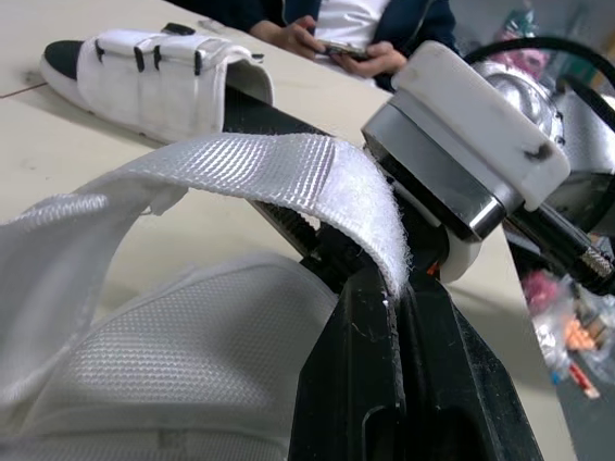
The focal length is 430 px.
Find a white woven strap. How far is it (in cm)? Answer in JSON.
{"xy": [155, 83], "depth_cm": 29.0}
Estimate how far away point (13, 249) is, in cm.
8.9
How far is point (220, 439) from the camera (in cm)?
9.2
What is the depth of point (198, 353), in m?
0.099
